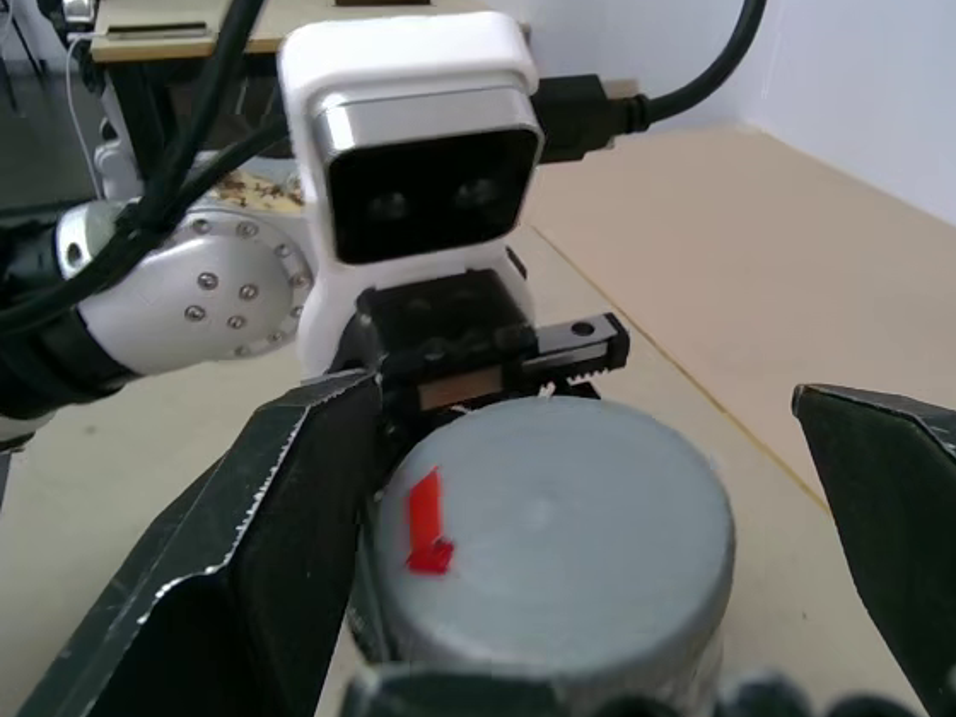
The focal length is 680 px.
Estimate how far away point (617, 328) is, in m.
0.158
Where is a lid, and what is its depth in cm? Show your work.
Location: (586, 516)
Edges: (380, 516), (732, 558)
Size in pixels = sqrt((732 - 380)^2 + (558 - 516)^2) = 354 px
Actual size: about 4.7 cm
Depth = focal length * actual size / size in pixels = 680 * 4.7 / 354 = 9.0 cm
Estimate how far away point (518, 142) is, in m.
0.125
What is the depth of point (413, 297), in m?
0.150
